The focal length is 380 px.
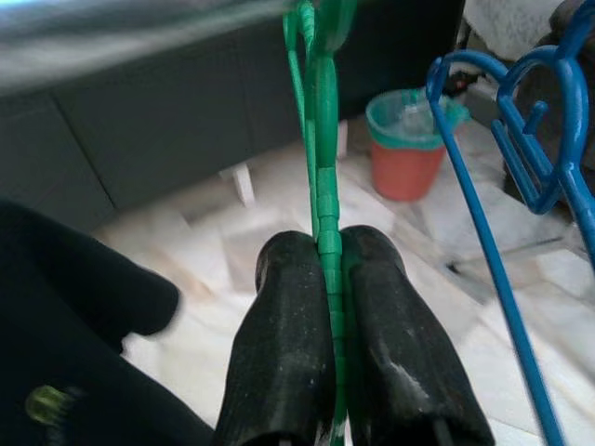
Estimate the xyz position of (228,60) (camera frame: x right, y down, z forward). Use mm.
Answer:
(-162, -357, 829)

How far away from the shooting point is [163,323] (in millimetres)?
368

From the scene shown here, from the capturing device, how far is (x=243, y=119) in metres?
0.92

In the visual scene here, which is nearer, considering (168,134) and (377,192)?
(168,134)

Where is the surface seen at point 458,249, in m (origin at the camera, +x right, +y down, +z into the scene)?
(0.434, 0.076, 1.035)

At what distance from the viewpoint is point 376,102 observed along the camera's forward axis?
108.7 centimetres

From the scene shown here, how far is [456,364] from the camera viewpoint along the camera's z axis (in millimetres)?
61

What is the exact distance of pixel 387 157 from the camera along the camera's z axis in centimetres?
105.6

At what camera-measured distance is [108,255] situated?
32.0cm

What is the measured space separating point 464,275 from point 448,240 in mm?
119

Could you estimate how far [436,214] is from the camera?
1.13m

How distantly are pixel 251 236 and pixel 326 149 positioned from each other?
101.0 centimetres

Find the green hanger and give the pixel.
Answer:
(321, 140)

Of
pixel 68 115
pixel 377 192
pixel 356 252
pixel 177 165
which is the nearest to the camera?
pixel 356 252

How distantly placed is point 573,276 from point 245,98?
3.101ft

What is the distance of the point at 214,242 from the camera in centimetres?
108.1

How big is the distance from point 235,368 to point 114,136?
33.59 inches

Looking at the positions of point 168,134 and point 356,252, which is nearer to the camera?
point 356,252
